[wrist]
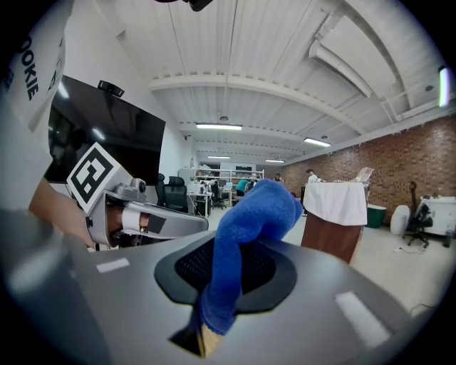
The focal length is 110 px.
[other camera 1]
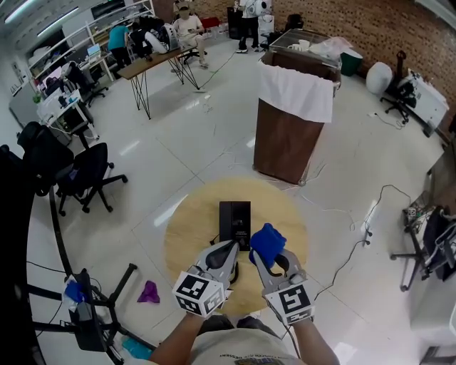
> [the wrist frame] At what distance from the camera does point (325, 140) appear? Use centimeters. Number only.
291
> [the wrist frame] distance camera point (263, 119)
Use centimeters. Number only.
275
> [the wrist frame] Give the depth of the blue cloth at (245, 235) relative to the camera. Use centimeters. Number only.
7
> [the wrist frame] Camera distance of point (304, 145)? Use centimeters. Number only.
401
